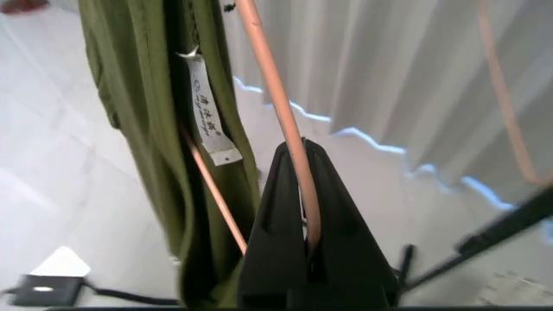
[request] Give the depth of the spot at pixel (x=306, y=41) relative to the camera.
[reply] 122.0 cm
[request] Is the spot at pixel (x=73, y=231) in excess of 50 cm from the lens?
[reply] yes
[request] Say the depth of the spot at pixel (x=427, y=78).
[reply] 103.4 cm
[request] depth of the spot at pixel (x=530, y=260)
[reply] 106.6 cm
